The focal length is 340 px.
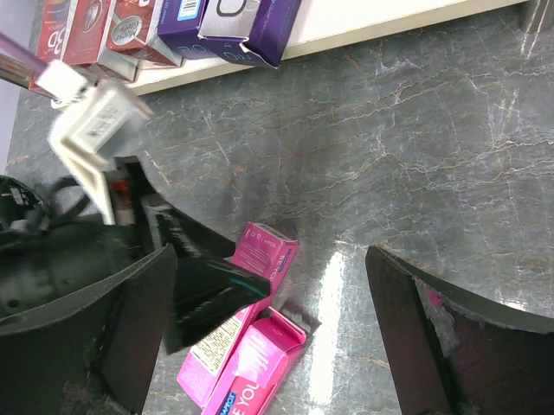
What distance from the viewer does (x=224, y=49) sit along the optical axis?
24.3 cm

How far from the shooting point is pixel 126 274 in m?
0.11

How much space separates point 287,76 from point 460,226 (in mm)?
203

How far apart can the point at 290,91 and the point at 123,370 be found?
28.1 cm

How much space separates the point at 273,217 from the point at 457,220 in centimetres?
15.0

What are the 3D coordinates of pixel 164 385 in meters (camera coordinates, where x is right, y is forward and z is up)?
(-0.115, 0.348, -0.184)

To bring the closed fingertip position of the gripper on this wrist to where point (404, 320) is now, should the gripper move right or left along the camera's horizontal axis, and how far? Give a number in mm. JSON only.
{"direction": "right", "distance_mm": 43}

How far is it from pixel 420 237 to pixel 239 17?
0.658 feet

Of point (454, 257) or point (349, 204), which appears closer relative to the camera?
point (454, 257)

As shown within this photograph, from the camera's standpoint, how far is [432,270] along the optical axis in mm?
244

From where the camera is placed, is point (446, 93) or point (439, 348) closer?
point (439, 348)

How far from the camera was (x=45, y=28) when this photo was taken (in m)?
0.36

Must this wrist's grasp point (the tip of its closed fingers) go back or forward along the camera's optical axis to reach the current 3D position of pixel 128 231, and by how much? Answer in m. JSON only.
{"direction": "forward", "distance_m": 0.044}

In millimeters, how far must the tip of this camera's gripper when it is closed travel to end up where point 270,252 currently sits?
124

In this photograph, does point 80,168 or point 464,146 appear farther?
point 464,146

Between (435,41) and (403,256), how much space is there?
17.1cm

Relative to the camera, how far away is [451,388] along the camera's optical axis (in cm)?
7.9

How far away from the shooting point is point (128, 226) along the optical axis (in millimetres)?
193

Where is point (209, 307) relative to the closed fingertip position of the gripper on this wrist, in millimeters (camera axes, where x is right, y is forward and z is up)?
(-42, 76, -45)

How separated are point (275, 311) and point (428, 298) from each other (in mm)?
199

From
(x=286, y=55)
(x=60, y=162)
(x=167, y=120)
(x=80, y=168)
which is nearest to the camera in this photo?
(x=80, y=168)

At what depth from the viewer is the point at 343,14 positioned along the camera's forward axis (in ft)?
0.76

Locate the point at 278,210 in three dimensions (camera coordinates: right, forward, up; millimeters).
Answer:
(3, 311, -2)

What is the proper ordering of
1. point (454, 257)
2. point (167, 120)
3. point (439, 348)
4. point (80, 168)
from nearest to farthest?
1. point (439, 348)
2. point (80, 168)
3. point (454, 257)
4. point (167, 120)

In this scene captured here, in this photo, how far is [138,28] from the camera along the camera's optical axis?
0.28m

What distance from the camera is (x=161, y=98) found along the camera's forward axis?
40.6cm

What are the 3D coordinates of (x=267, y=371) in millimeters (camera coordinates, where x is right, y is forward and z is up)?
(-6, 262, -127)
